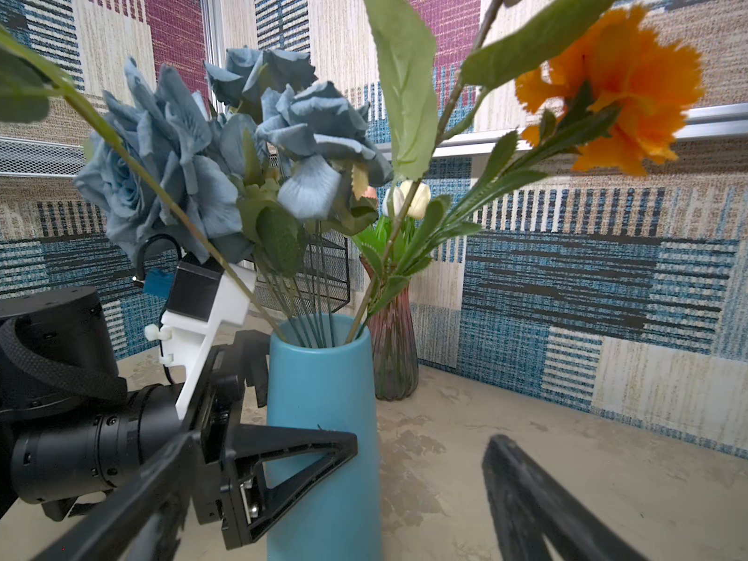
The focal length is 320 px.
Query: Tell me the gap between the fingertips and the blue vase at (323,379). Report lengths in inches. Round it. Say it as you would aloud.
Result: four inches
